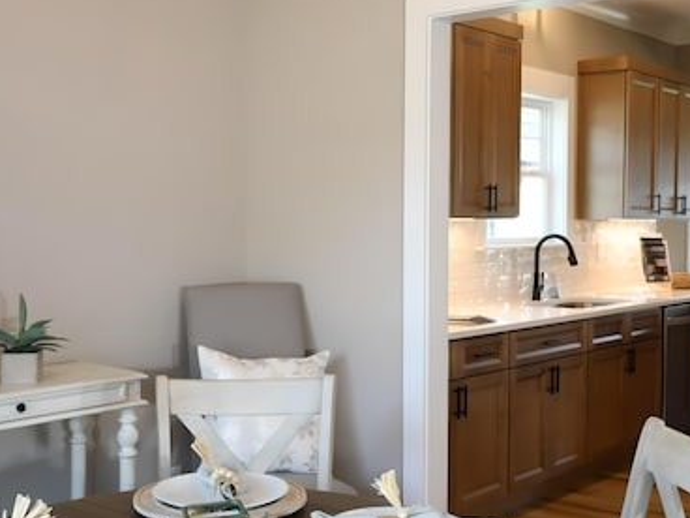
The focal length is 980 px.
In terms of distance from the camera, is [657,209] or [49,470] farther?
[657,209]

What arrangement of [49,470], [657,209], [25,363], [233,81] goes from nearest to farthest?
1. [25,363]
2. [49,470]
3. [233,81]
4. [657,209]

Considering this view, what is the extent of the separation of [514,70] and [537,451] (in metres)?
1.83

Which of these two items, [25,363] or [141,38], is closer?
[25,363]

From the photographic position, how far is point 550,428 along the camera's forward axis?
467cm

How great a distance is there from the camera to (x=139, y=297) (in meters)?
3.71

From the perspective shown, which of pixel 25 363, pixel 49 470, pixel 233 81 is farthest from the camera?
pixel 233 81

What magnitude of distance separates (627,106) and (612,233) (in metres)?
0.88

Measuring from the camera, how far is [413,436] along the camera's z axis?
355 cm

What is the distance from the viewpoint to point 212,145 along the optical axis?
3.98 meters

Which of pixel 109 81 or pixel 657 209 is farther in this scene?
pixel 657 209

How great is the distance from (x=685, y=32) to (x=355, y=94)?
423 cm

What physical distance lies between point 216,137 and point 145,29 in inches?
20.9

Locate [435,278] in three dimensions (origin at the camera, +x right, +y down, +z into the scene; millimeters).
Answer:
(325, 71, 3530)

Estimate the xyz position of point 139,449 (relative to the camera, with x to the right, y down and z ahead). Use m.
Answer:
(-0.78, 0.73, 3.72)

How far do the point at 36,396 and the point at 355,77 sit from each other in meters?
1.66

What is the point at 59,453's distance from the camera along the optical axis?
3.46m

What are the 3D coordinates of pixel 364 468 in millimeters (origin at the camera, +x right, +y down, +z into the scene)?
(74, 792, 3722)

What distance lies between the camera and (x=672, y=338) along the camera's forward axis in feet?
18.7

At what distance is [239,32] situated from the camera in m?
4.06

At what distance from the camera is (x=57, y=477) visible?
11.3 feet

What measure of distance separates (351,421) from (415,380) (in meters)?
0.35

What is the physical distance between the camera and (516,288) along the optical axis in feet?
17.8
